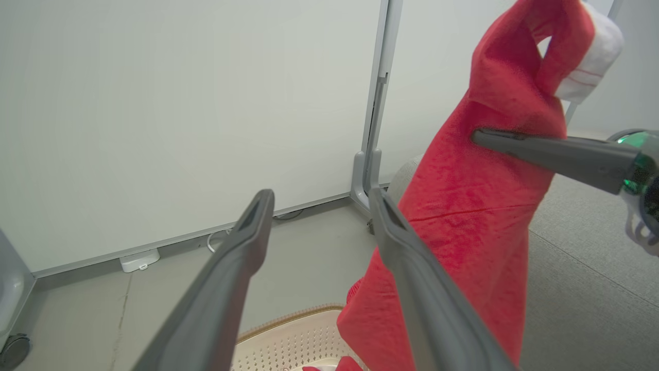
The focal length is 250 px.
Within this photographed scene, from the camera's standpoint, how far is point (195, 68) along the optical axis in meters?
0.54

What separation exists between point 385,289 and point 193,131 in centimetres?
58.9

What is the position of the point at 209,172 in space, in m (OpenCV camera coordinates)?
(-0.314, -0.012, 0.659)

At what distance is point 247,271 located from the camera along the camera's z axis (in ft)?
0.26

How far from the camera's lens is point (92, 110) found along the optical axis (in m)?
0.48

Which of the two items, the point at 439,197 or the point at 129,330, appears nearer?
the point at 439,197

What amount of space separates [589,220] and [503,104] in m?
0.41

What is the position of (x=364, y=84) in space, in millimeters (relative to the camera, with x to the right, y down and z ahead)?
(110, -286, 772)

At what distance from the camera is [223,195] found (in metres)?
0.71

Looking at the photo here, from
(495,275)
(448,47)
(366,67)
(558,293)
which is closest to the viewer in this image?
(495,275)

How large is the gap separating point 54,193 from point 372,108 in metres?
0.84

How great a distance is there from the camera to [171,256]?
0.73 metres

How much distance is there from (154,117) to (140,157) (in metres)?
0.10

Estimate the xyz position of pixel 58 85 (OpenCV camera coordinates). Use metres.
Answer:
(-0.508, -0.172, 0.442)

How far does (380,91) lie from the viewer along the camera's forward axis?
810 mm

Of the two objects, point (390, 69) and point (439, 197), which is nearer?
point (439, 197)

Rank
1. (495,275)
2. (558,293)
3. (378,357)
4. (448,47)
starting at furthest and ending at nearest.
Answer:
(448,47) > (558,293) > (378,357) > (495,275)

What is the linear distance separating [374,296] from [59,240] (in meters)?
0.76

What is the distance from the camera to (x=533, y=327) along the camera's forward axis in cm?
36.7

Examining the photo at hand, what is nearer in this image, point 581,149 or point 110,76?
point 581,149

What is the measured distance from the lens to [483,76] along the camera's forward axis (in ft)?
0.45

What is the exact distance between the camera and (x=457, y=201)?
0.521 feet

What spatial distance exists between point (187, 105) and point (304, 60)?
1.006 ft
